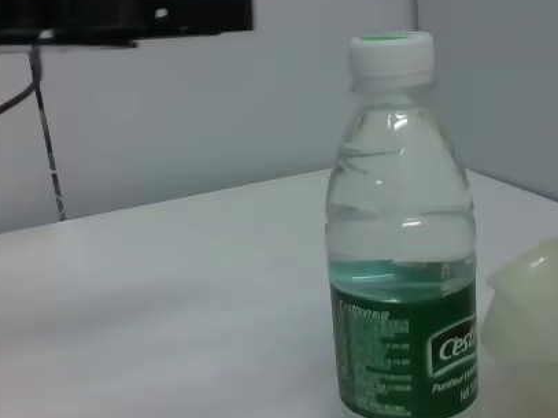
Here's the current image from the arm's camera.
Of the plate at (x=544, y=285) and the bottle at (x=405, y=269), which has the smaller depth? the bottle
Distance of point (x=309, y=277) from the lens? 55.1 cm
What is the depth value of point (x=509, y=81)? 67.3 cm
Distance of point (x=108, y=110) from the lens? 73.0 cm
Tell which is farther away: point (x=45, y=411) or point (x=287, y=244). point (x=287, y=244)
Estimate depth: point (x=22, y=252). 65.0 cm
